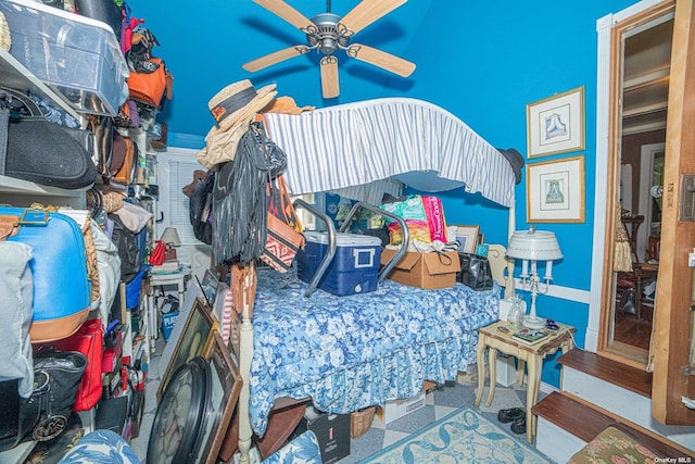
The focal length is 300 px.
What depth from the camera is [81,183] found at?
1.07 meters

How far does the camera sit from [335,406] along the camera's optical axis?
1731 millimetres

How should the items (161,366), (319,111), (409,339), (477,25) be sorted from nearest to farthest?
1. (319,111)
2. (409,339)
3. (161,366)
4. (477,25)

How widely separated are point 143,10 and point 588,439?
448cm

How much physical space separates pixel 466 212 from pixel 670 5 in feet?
6.29

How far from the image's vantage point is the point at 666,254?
4.58 feet

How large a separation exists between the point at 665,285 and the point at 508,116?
73.9 inches

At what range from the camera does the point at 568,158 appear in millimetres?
2314

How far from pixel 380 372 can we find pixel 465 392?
1.07 meters

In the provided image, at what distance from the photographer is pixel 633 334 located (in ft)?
8.61

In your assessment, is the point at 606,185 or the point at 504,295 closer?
the point at 606,185

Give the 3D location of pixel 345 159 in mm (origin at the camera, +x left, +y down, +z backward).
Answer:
(9, -399, -1641)

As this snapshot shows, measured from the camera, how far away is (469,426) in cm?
208

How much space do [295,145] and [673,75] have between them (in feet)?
5.84

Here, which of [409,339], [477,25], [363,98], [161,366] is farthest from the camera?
[363,98]

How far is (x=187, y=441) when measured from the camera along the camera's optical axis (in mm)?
1312

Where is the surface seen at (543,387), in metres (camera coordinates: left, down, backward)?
(-1.61, 1.28, -2.46)

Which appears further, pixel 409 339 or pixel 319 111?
pixel 409 339

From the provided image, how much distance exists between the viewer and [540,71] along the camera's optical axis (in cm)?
249

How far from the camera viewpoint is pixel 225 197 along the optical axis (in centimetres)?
136

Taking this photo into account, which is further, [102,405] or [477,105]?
[477,105]

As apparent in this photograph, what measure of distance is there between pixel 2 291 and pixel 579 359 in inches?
112

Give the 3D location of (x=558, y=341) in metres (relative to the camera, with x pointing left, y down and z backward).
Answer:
(-1.47, 0.76, -2.09)
